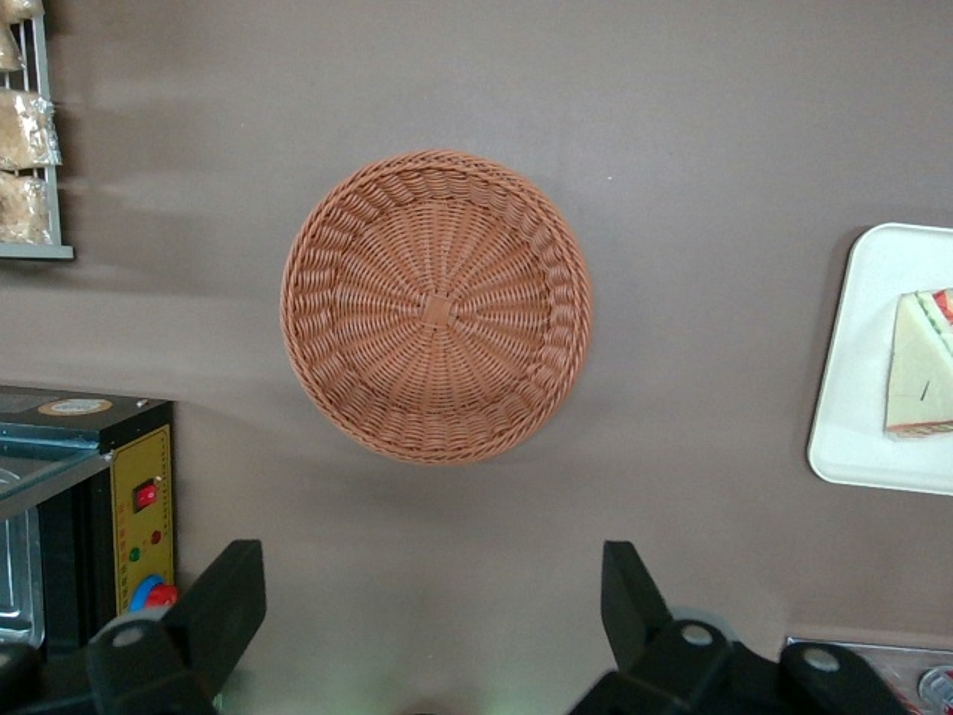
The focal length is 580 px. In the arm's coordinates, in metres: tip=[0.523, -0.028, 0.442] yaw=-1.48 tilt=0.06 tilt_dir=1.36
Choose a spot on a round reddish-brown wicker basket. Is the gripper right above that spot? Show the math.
Round reddish-brown wicker basket: pixel (438, 294)
Where the gripper would land: (490, 354)
Offset right in the picture ≈ -0.051 m
Offset up in the picture ≈ 0.061 m
Picture right, in the arm's axes = (cos(yaw), sin(yaw)) = (cos(-1.48), sin(-1.48)) = (0.091, -0.996)
Picture up, in the arm's axes = (-sin(yaw), cos(yaw)) = (0.996, 0.091)
Move = offset right × picture right + offset up × picture up = -0.051 × (0.091, -0.996) + 0.061 × (0.996, 0.091) = (0.056, 0.056) m
Target = tip + move = (0.523, -0.028) + (0.056, 0.056) = (0.579, 0.028) m
Distance to move = √(0.056² + 0.056²) = 0.079 m
Lined up (within 0.02 m)? 0.079 ≥ 0.02, so no
